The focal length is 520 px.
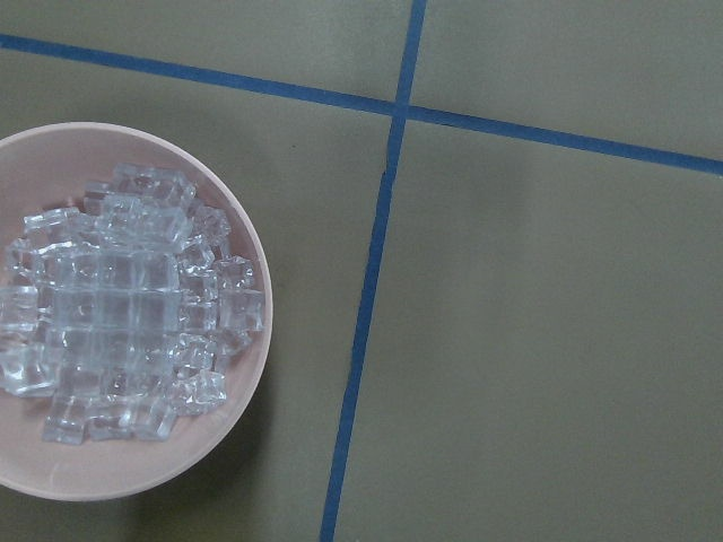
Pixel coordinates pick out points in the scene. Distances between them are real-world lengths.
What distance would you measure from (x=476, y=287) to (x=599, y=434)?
14.1cm

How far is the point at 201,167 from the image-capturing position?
281mm

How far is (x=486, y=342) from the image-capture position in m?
0.380

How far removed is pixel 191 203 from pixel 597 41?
0.312 meters

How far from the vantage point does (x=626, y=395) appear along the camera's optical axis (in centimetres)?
38.3

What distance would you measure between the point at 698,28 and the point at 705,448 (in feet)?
1.023

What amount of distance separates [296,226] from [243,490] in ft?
0.635

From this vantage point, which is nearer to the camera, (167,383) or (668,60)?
(167,383)

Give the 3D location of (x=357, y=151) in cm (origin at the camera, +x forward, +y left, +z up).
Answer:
(37.9, 0.4, 8.5)

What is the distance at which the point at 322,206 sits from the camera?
1.239ft

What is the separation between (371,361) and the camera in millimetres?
378

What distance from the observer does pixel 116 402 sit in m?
0.322

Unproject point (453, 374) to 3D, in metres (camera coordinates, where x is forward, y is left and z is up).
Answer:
(0.379, -0.066, -0.076)

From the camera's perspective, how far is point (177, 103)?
0.376 m

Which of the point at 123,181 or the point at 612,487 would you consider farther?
the point at 612,487

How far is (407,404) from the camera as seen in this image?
37.8 cm

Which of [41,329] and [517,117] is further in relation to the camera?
[517,117]

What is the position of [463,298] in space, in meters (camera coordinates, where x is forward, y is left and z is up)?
(0.380, -0.073, -0.021)

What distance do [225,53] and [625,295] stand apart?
340mm

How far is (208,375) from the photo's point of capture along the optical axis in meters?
0.328

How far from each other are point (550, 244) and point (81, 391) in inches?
12.94
